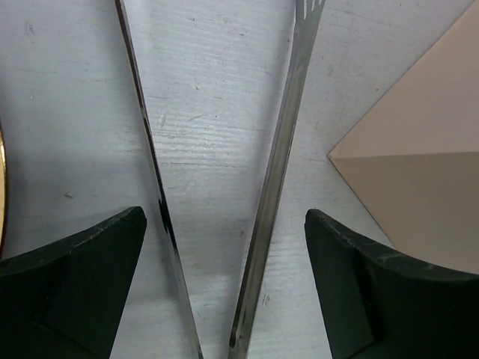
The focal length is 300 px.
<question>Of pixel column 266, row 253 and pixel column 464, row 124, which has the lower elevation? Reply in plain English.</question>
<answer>Pixel column 266, row 253 is lower.</answer>
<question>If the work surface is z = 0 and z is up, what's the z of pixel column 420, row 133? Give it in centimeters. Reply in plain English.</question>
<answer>It's 5.6 cm up.</answer>
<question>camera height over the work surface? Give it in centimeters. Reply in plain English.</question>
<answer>It's 16.0 cm up.</answer>
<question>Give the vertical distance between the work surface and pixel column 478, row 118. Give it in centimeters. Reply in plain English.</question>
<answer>It's 7.8 cm up.</answer>
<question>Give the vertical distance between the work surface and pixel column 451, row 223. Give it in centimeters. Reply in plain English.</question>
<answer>It's 6.1 cm up.</answer>
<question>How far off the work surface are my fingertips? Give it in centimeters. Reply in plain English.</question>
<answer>The drop is 1.7 cm.</answer>
